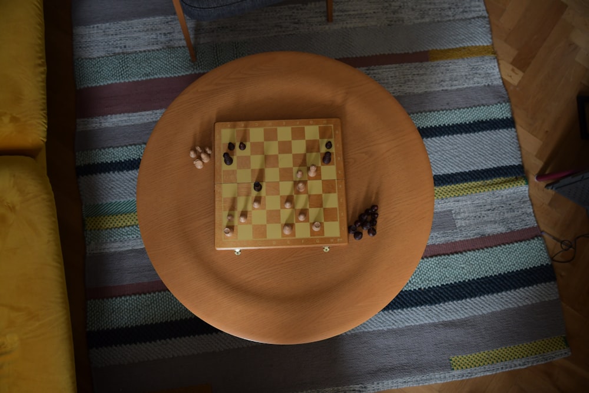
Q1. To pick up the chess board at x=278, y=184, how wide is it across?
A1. 0.39 m

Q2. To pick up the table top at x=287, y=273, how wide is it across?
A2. 0.88 m

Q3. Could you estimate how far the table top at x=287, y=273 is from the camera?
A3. 1.46 m

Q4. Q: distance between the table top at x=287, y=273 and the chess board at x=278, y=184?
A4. 0.27 m

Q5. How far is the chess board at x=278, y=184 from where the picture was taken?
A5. 1.52 m

